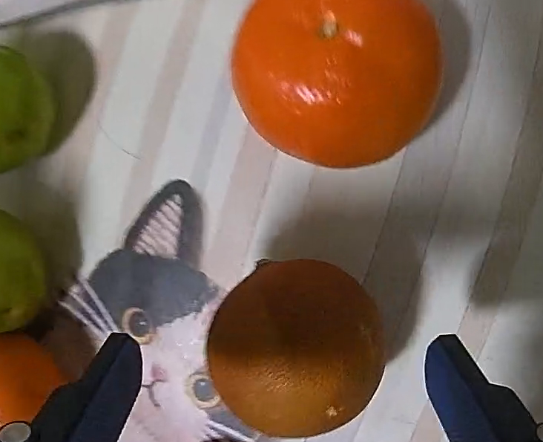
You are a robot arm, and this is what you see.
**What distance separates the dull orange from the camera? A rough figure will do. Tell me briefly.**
Somewhere near 12cm.

